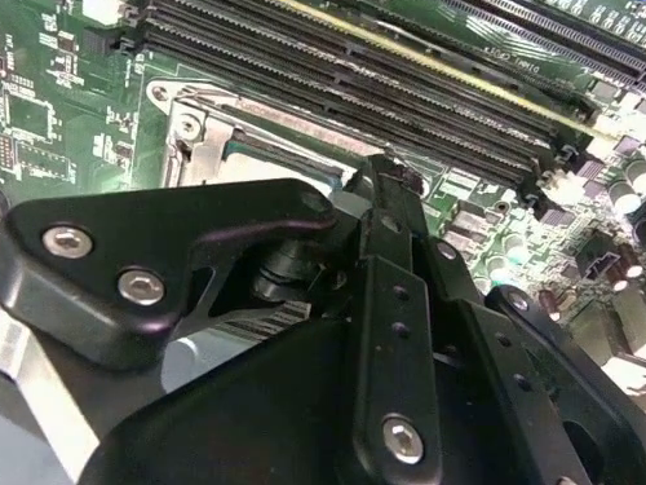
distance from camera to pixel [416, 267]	12 cm.
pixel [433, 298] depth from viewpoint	11 cm.
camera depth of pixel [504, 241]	19 cm.
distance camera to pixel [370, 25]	15 cm.
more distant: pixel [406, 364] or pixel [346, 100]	Pixel [346, 100].
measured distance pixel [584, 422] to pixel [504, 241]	11 cm.
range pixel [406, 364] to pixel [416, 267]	5 cm.
